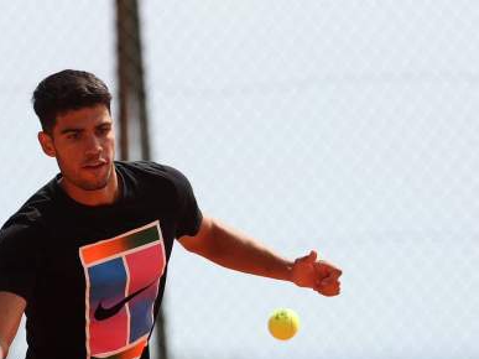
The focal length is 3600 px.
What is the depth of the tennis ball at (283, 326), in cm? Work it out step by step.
Edges: (267, 324), (299, 324)
Real span ~ 11.5 cm
Span in the image = 299 - 267 = 32 px
Distance from the camera = focal length * real span / span in the image = 3600 * 11.5 / 32 = 1293.8 cm
